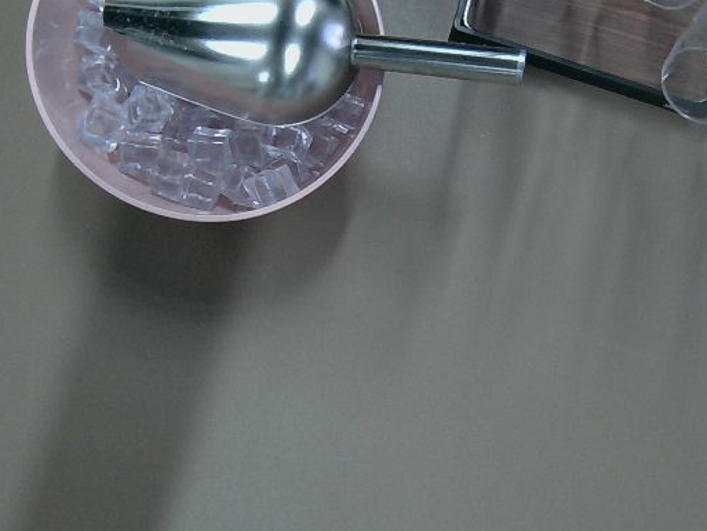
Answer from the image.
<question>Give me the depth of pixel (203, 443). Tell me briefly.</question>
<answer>That's 43.0 centimetres.</answer>
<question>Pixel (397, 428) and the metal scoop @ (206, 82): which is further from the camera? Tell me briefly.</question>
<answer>Looks like pixel (397, 428).</answer>
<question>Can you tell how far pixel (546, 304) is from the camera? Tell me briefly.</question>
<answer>Depth: 45.8 centimetres.</answer>
